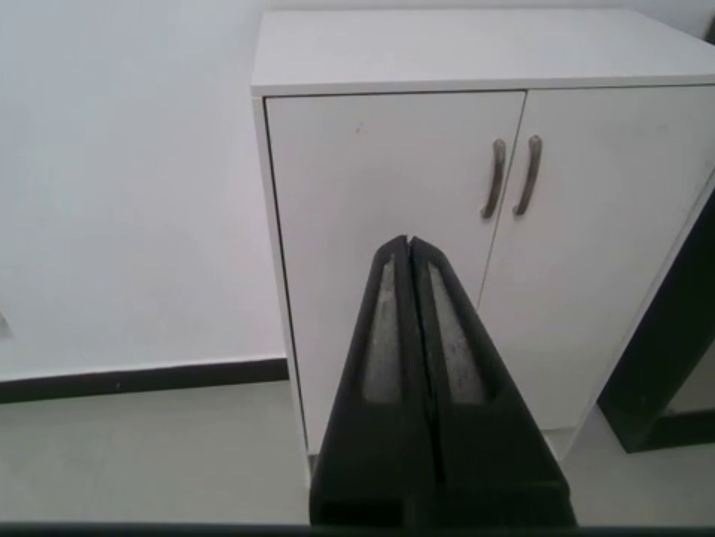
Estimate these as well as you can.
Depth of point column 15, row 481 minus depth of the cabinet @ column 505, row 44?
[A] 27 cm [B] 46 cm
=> [B]
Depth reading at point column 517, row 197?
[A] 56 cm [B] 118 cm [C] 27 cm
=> [A]
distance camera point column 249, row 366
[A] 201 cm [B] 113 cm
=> [B]
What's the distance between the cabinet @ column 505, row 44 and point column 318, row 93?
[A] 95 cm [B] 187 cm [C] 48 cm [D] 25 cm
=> [D]
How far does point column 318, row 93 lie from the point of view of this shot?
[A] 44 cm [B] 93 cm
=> [A]
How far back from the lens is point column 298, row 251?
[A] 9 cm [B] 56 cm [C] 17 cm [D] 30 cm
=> [B]
